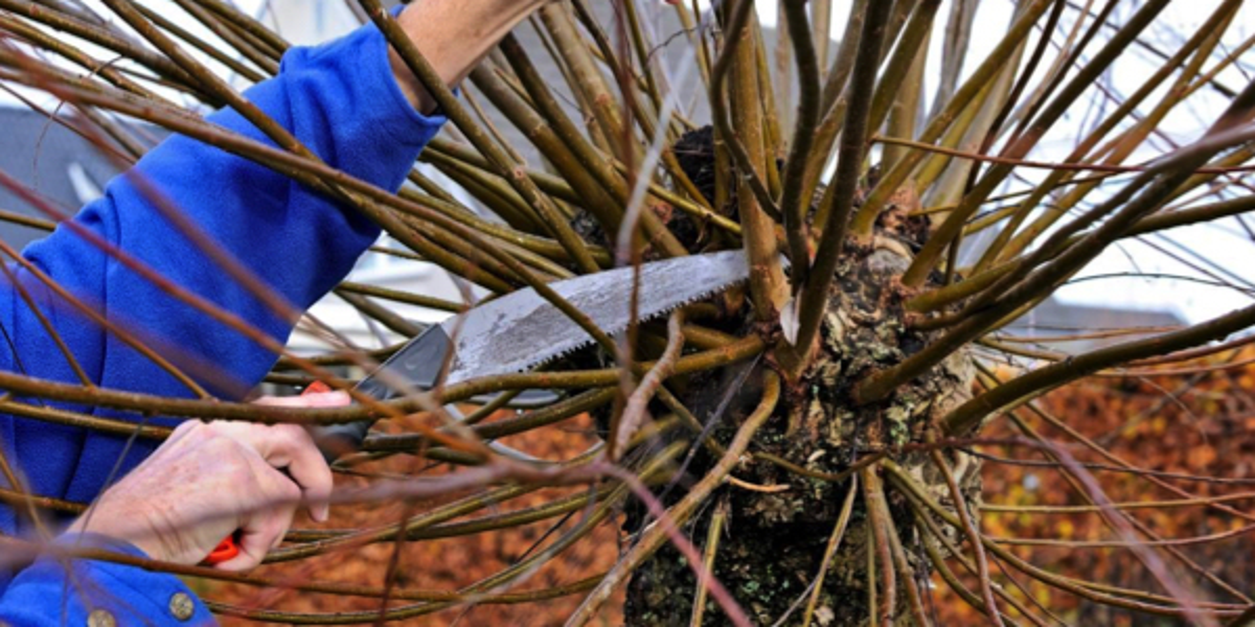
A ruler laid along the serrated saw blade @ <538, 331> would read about 27.0cm.
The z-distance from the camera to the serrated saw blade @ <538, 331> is 104.8cm.
